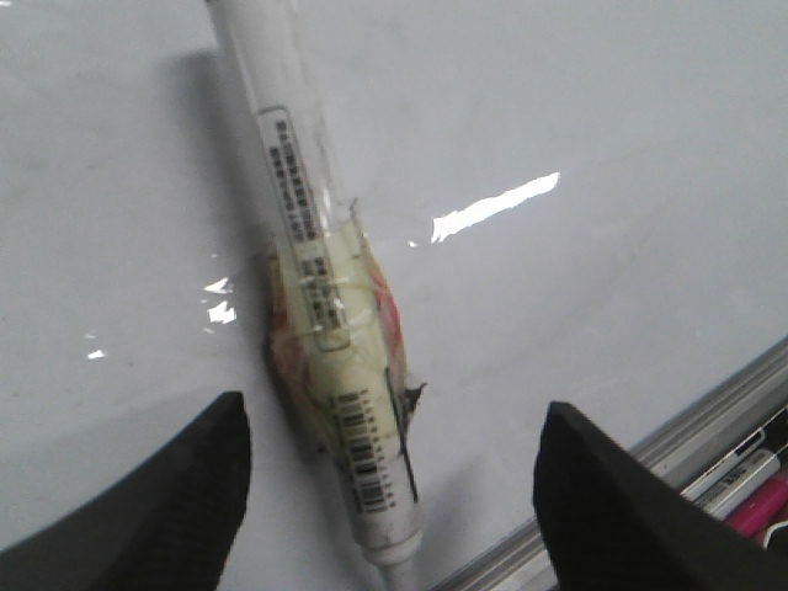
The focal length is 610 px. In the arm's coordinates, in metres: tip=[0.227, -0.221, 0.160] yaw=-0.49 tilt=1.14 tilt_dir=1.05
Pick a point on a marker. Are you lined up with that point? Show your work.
Marker: pixel (337, 353)
Going straight down, the gripper lands at: (392, 443)
Offset right in the picture ≈ -0.012 m
Offset up in the picture ≈ 0.007 m
Picture right, in the arm's axes = (cos(yaw), sin(yaw)) = (cos(-0.49), sin(-0.49)) = (0.882, -0.471)
Picture up, in the arm's axes = (-sin(yaw), cos(yaw)) = (0.471, 0.882)
Move = offset right × picture right + offset up × picture up = -0.012 × (0.882, -0.471) + 0.007 × (0.471, 0.882) = (-0.007, 0.012) m
Goal = tip + move = (0.227, -0.221) + (-0.007, 0.012) = (0.220, -0.209) m
Length of the move = √((-0.007)² + 0.012²) = 0.014 m
Lined up (within 0.02 m)? 0.014 < 0.02, so yes
